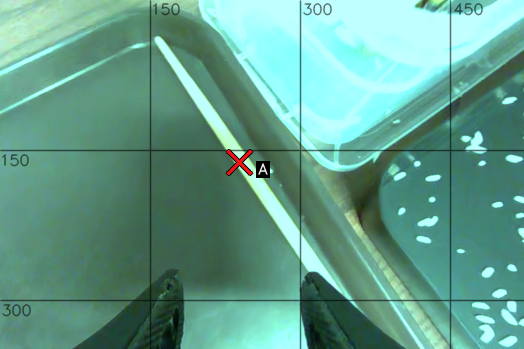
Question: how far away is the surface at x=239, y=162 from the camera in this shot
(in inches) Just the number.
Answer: 6.5

